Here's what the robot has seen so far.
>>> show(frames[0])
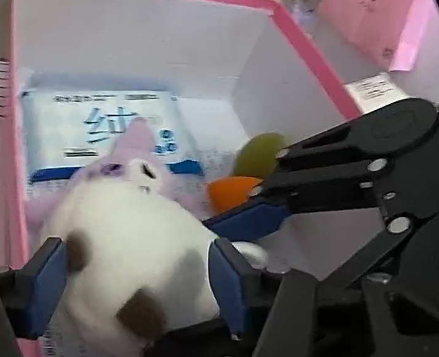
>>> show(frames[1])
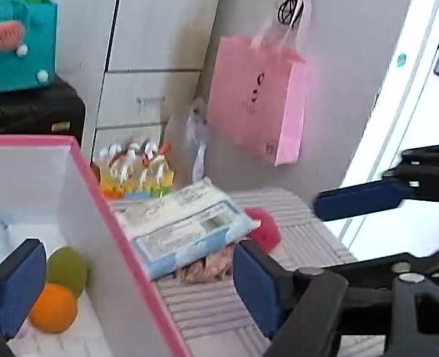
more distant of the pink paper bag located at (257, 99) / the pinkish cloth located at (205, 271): The pink paper bag
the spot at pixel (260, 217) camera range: 542 mm
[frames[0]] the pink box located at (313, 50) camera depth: 315 mm
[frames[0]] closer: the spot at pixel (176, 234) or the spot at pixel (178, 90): The spot at pixel (176, 234)
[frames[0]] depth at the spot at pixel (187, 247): 172 mm
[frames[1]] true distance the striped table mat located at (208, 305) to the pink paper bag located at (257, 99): 800 mm
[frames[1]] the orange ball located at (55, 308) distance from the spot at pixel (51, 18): 763 mm
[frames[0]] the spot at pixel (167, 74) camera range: 372 mm
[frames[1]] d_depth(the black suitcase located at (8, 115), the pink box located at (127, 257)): 605 mm
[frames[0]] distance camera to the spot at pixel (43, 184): 284 mm
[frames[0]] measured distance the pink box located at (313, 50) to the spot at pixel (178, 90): 127 mm
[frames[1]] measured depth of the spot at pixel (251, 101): 1196 mm
